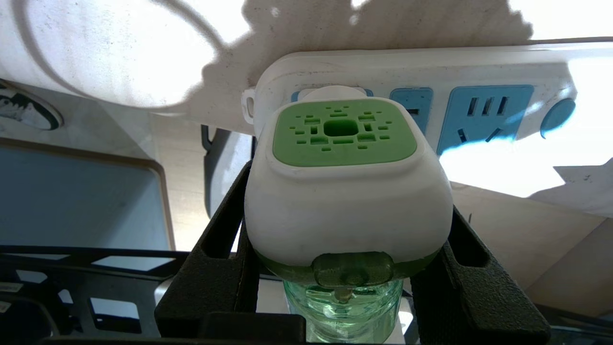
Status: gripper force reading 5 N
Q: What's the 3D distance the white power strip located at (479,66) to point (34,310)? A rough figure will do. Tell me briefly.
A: ~45 centimeters
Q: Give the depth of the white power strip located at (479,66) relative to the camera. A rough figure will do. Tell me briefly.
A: Around 13 centimeters.
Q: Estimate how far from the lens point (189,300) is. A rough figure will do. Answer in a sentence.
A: The camera is 8 centimeters from point (189,300).
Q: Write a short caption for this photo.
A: Gripper holding a plug-in liquid device by a power strip
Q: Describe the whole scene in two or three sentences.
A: A black gripper holds a white plug-in device with a green vented top and a clear green liquid container beneath it. Behind it is a white power strip with blue socket panels, lit by patches of bright sunlight. Part of a shoe, a grey-blue panel with a brown edge and some black open-framed parts are visible on the left.
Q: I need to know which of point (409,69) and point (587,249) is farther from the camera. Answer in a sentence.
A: Point (587,249) is more distant.
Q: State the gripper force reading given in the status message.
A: The gripper force reading is 5 N.
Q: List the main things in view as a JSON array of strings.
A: ["black gripper", "white and green plug-in device with liquid container", "white power strip with blue sockets", "part of a shoe", "grey-blue panel with brown edge", "black open-framed parts"]
